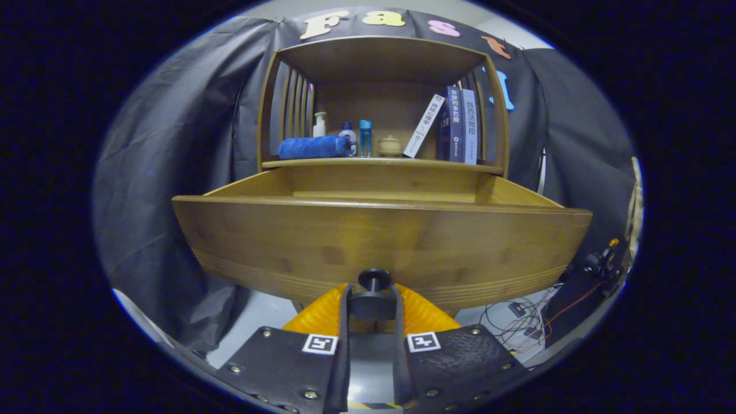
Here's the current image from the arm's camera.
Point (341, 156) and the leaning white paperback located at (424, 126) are 26.4 centimetres apart.
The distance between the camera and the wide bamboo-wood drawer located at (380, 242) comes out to 14.4 centimetres.
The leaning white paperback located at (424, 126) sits 47.2 centimetres from the camera.
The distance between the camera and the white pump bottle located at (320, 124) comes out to 55.8 centimetres.
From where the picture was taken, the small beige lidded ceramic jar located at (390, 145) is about 55.5 centimetres away.
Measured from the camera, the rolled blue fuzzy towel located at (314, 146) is 39.0 centimetres away.
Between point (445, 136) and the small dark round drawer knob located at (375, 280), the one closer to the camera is the small dark round drawer knob located at (375, 280).
